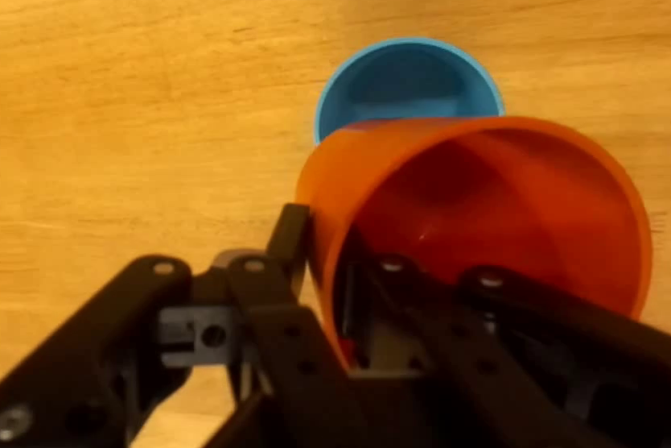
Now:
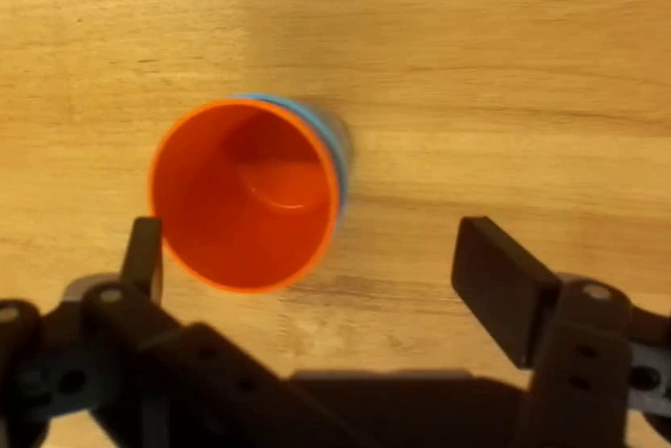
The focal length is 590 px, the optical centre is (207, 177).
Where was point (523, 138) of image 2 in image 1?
[637, 64]
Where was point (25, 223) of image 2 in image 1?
[129, 201]
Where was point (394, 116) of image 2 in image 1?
[501, 57]
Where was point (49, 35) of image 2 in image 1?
[141, 15]
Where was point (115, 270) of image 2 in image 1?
[223, 237]
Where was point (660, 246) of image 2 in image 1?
out of view
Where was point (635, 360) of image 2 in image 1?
on the gripper
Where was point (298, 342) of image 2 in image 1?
hidden
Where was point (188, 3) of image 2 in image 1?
out of view
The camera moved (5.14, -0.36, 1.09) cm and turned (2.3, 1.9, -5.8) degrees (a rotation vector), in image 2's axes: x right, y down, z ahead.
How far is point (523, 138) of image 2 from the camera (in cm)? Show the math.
In image 1: (637, 64)
Lens distortion: small
Without the rotation = (637, 64) rotated by (-2.3, -1.9, 5.8) degrees = (613, 132)
Shift in x = 613 - 523 = 90 px
Pixels from centre = 613 - 207 = 406 px
Depth = (focal length * move right - pixels from centre * move ahead) / shift = (590 * 5.14 - 406 * 1.09) / 90 = (3032.6 - 442.54) / 90 = 2590.06 / 90 = 28.8 cm
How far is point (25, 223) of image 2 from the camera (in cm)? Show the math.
In image 1: (129, 201)
Lens distortion: small
Without the rotation = (129, 201) rotated by (-2.3, -1.9, 5.8) degrees = (106, 216)
Shift in x = 106 - 25 = 81 px
Pixels from centre = 106 - 207 = -101 px
Depth = (focal length * move right - pixels from centre * move ahead) / shift = (590 * 5.14 - (-101) * 1.09) / 81 = (3032.6 - (-110.09)) / 81 = 3142.69 / 81 = 38.8 cm
